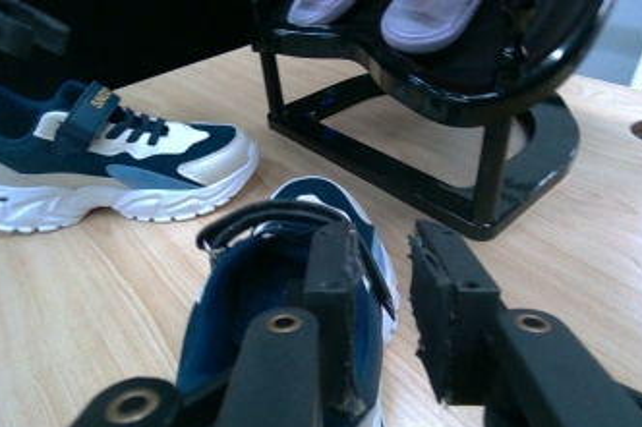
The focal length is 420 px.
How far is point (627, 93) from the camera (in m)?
0.439
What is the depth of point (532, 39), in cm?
23.5
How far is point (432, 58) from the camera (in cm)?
26.1
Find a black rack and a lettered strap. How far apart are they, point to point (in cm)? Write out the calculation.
Black rack: at (482, 84), depth ~ 23.2 cm
Lettered strap: at (89, 113), depth ~ 28.8 cm
Gap across the image ~ 25.3 cm
Depth gap = 28.8 - 23.2 = 5.6 cm
Straight-line distance = sqrt(gap across the image**2 + depth gap**2) = sqrt(25.3**2 + 5.6**2) = 25.9 cm
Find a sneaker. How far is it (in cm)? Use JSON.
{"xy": [76, 155], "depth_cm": 29.7}
